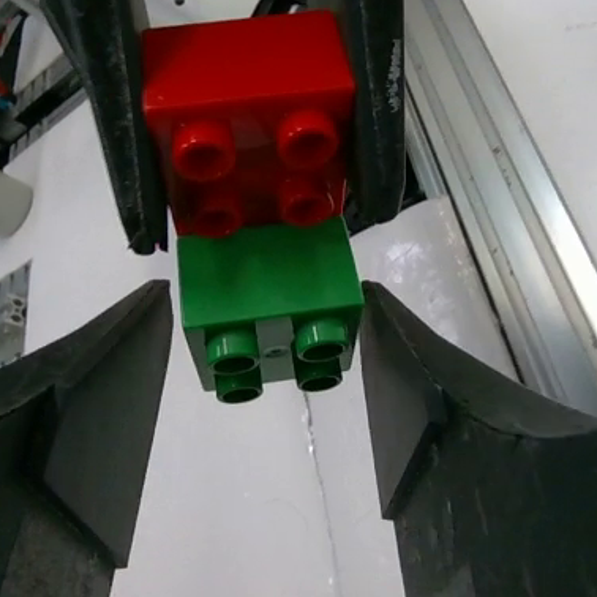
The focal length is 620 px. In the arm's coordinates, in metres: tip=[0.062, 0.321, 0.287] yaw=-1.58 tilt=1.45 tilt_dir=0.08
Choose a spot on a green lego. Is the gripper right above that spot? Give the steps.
Green lego: at (270, 294)
Spot straight below the gripper: (578, 462)
Gap right in the image ≈ 0.025 m, ignoring height (the point only appears left of the landing spot because of the viewpoint)
Gap up in the image ≈ -0.017 m, ignoring height (the point only appears above the landing spot because of the viewpoint)
Image right, in the arm's axes = (cos(yaw), sin(yaw)) = (cos(-1.58), sin(-1.58)) = (-0.009, -1.000)
Image up, in the arm's axes = (-sin(yaw), cos(yaw)) = (1.000, -0.009)
Move = gap right * image right + gap up * image up = 0.025 * (-0.009, -1.000) + (-0.017) * (1.000, -0.009) = (-0.017, -0.025) m
Goal = tip + move = (0.062, 0.321) + (-0.017, -0.025) = (0.045, 0.296) m
Distance to move = sqrt((-0.017)^2 + (-0.025)^2) = 0.030 m
Lined up (within 0.02 m)? 0.030 >= 0.02, so no
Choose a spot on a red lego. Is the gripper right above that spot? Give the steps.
Red lego: at (247, 97)
Spot straight below the gripper: (578, 462)
Gap right in the image ≈ 0.041 m, ignoring height (the point only appears left of the landing spot because of the viewpoint)
Gap up in the image ≈ 0.000 m
Image right, in the arm's axes = (cos(yaw), sin(yaw)) = (cos(-1.58), sin(-1.58)) = (-0.009, -1.000)
Image up, in the arm's axes = (-sin(yaw), cos(yaw)) = (1.000, -0.009)
Move = gap right * image right + gap up * image up = 0.041 * (-0.009, -1.000) + 0.000 * (1.000, -0.009) = (0.000, -0.041) m
Goal = tip + move = (0.062, 0.321) + (0.000, -0.041) = (0.062, 0.280) m
Distance to move = sqrt(0.000^2 + (-0.041)^2) = 0.041 m
Lined up (within 0.02 m)? 0.041 >= 0.02, so no
